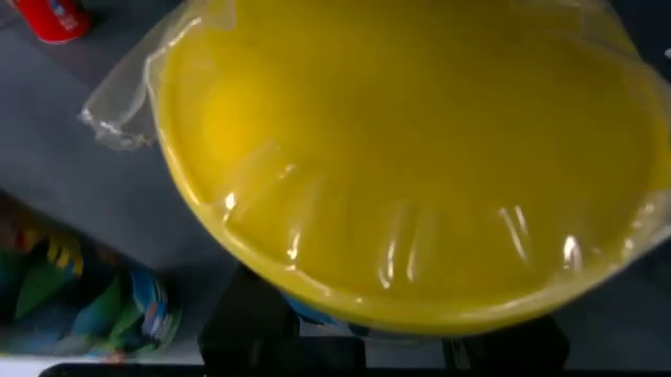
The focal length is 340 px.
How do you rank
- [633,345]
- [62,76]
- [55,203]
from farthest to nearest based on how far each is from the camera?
[62,76] → [55,203] → [633,345]

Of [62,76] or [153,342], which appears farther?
[62,76]

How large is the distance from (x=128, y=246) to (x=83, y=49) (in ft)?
0.964

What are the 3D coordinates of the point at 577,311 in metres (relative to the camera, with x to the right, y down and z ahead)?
(0.184, 0.093, 0.261)

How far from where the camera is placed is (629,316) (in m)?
0.259

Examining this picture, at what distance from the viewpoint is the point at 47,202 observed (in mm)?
316

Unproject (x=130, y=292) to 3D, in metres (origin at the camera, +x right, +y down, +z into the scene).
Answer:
(-0.115, 0.059, 0.195)

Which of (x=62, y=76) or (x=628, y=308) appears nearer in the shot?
(x=628, y=308)

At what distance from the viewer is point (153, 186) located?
0.323 metres

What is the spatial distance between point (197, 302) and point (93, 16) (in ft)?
1.407

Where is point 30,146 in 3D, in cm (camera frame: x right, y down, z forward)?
(-30.9, -4.4, 35.1)

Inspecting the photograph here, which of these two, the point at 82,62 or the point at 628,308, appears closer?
the point at 628,308

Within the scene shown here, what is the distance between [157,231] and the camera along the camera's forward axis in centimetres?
29.9

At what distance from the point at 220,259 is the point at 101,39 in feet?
1.167

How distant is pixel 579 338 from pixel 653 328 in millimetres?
56

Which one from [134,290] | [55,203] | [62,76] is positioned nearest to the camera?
[134,290]

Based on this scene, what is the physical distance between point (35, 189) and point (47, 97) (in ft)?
0.417

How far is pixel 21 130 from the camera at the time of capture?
362 mm

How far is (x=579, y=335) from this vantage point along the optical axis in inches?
9.95

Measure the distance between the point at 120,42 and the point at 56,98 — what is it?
105mm

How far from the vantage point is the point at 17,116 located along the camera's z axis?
0.372m

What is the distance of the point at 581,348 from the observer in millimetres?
247

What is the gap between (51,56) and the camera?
424 mm
